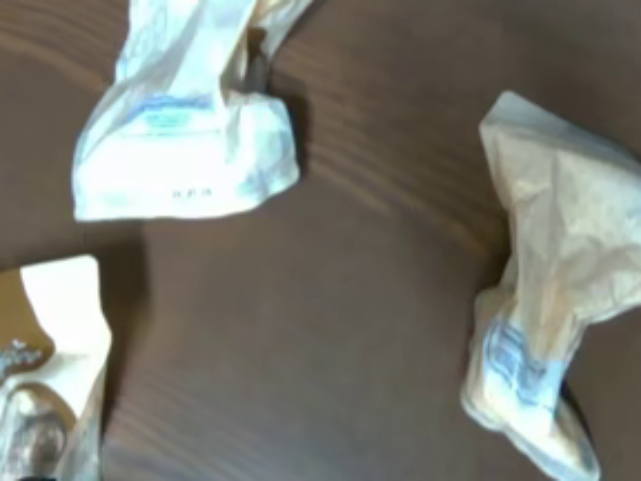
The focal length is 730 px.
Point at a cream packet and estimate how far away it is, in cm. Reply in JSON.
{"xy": [619, 241], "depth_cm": 38.6}
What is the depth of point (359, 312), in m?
0.415
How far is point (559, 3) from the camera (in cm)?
46.0
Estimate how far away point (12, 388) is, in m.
0.375
